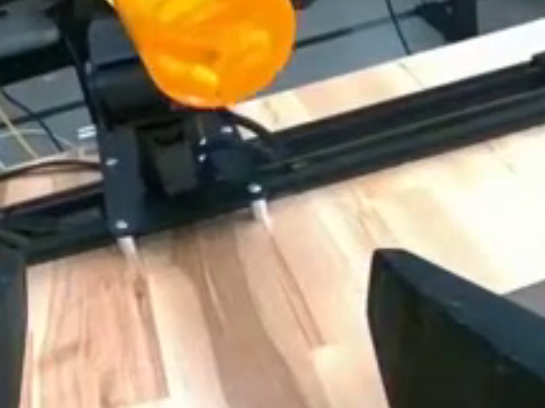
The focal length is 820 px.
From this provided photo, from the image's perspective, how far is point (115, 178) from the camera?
664 millimetres

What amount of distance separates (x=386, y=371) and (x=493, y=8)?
2.907 m

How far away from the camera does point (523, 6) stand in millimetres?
2823

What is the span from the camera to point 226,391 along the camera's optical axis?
49.4 cm

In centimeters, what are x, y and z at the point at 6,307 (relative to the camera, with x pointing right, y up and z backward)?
(-2.9, -1.2, -8.8)

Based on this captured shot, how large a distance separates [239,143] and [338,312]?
19.6 centimetres

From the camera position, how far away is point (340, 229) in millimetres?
612

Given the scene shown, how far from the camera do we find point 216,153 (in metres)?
0.670

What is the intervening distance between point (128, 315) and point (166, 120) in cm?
14.8

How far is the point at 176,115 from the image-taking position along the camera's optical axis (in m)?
0.610

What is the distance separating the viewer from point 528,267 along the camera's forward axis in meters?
0.550

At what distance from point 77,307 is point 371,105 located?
1.006 feet

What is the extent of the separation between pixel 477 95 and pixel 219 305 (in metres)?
0.301

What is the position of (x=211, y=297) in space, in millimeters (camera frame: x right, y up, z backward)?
(-44, -63, -567)

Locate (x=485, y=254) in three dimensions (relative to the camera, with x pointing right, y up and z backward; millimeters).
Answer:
(133, -31, -565)

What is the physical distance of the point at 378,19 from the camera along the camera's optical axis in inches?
115.86

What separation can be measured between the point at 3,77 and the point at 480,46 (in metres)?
0.513

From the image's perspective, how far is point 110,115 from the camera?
584 mm
